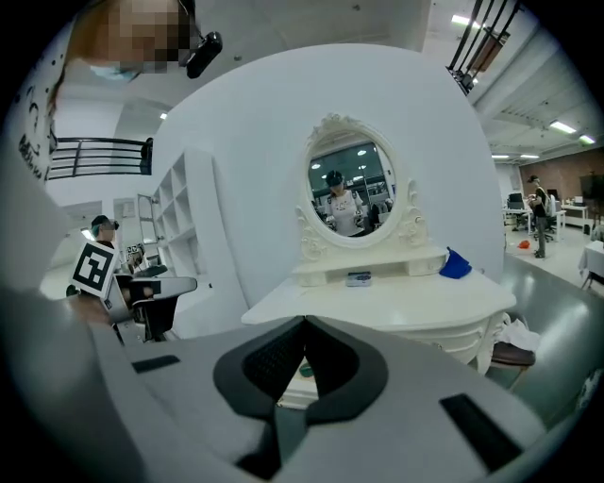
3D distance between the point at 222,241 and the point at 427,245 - 134 cm.
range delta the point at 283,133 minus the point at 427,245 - 19 cm.
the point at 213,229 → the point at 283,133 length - 84 cm.
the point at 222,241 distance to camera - 105 cm.
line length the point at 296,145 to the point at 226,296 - 117 cm.
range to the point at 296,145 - 73 cm.
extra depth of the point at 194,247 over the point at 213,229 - 33 cm.
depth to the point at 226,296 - 101 cm.
